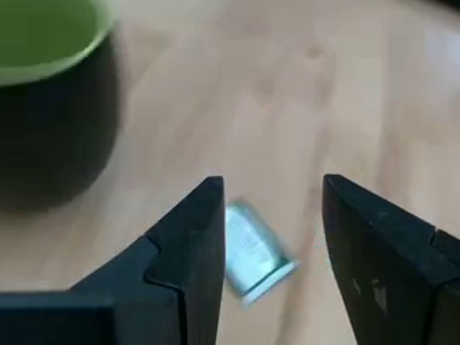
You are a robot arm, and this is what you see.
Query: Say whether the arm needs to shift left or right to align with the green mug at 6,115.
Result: left
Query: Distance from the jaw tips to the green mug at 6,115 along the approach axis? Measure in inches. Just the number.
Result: 2.4
